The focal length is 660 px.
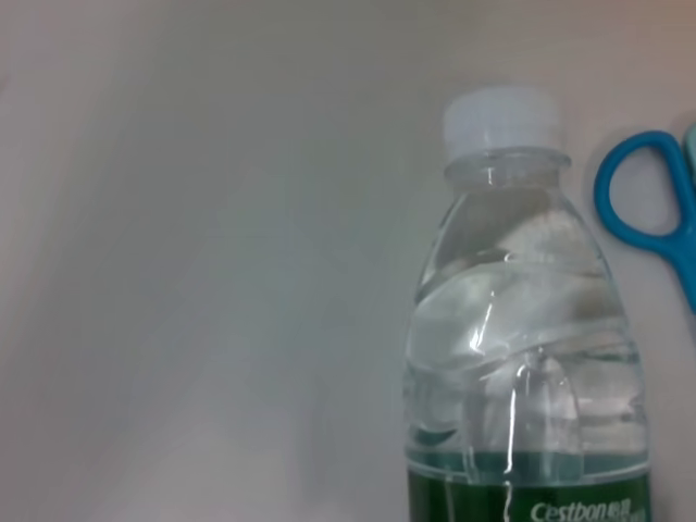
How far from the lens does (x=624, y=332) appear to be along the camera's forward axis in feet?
0.625

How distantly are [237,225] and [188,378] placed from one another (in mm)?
56

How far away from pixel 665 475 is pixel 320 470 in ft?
0.338

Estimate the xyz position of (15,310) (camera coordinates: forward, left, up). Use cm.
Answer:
(25.1, 12.8, -1.8)

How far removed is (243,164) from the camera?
23.4cm

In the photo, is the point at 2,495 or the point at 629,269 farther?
the point at 2,495

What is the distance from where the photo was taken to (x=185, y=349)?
232mm

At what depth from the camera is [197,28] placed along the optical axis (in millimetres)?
245

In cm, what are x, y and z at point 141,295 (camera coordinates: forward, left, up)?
(23.8, 7.7, -1.2)

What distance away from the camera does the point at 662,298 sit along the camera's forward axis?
0.194m

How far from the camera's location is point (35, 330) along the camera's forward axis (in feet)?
0.813

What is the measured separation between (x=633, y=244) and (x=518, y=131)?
4.9 centimetres

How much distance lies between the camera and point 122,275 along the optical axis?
24.1cm

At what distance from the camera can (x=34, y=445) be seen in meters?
0.242

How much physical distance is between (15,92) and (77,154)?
4.0cm

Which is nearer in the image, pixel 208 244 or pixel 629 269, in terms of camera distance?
pixel 629 269

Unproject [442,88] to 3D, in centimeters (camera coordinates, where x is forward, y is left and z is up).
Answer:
(21.9, -2.9, 5.8)

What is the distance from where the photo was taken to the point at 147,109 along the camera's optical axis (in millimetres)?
246

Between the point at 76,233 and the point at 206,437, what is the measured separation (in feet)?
0.300

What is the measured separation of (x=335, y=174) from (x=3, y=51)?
15.1 cm
